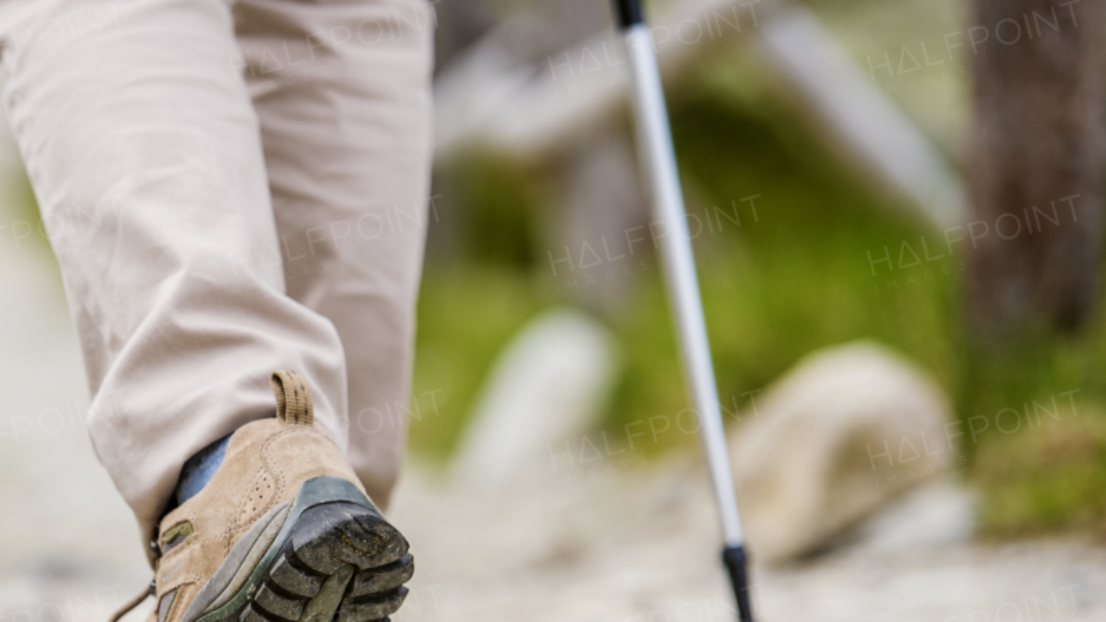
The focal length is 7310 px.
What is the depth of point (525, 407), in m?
7.296
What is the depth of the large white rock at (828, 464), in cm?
534.2
